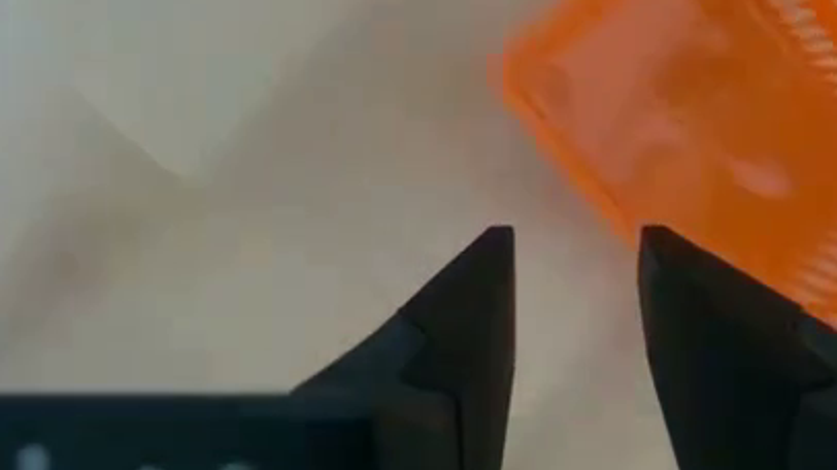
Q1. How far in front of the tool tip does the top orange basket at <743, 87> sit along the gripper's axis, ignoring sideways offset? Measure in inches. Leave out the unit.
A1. 5.7

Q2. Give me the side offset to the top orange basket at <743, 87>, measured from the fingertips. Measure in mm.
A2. 80 to the right

